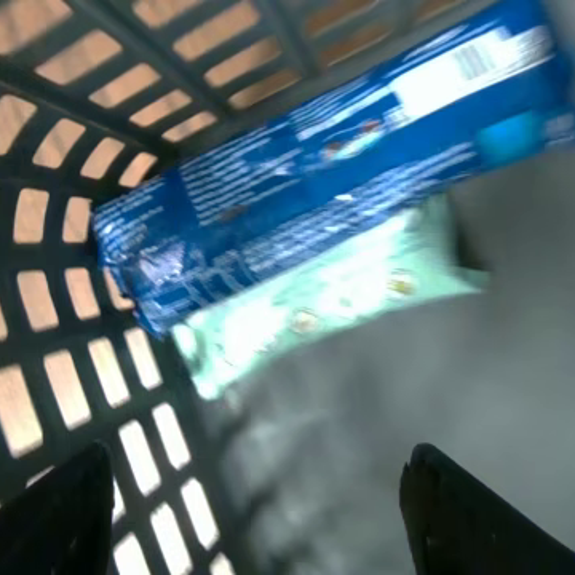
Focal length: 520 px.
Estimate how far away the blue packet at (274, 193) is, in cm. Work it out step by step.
Physical size ≈ 18.0 cm
Edges: (108, 269), (570, 59)
Size in pixels = √((570 − 108)² + (269 − 59)²) = 507 px
Distance from the camera = focal length × physical size ÷ size in pixels = 520 × 18.0 ÷ 507 = 18.5 cm
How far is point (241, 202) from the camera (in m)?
0.183
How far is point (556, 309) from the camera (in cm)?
19.6
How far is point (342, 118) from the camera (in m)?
0.177
